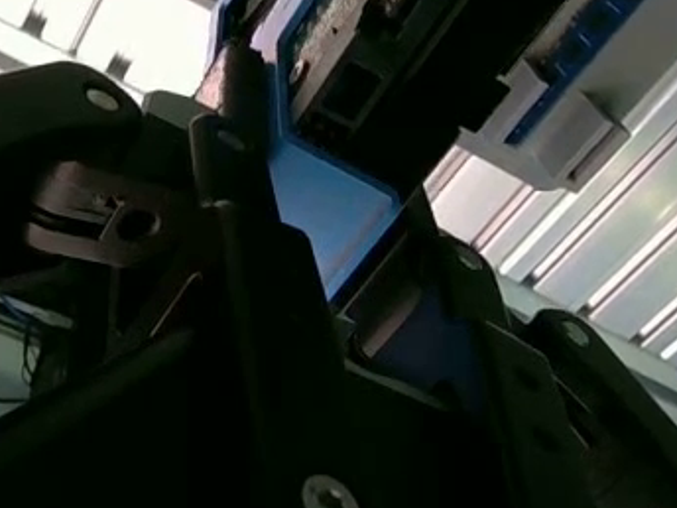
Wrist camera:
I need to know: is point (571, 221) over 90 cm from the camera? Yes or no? no
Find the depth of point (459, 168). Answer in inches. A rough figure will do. Approximately 15 in.
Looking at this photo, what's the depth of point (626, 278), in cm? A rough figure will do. It's 43 cm away.
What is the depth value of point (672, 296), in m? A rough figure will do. Somewhere near 0.44 m.
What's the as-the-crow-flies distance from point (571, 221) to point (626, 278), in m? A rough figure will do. I'd say 0.05 m.
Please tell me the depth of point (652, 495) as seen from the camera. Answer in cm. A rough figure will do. 11 cm, roughly.
